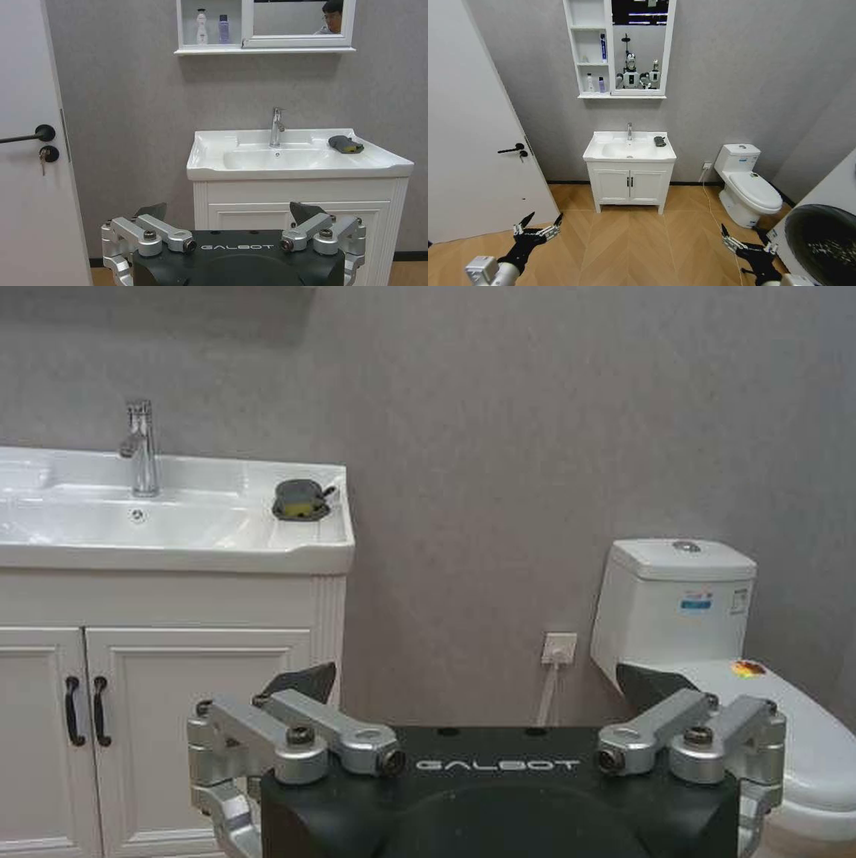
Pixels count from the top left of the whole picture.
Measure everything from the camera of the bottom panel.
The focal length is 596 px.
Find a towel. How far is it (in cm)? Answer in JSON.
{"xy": [304, 497], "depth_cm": 113.6}
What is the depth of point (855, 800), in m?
1.067
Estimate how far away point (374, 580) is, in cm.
144.7
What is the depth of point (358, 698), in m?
1.550
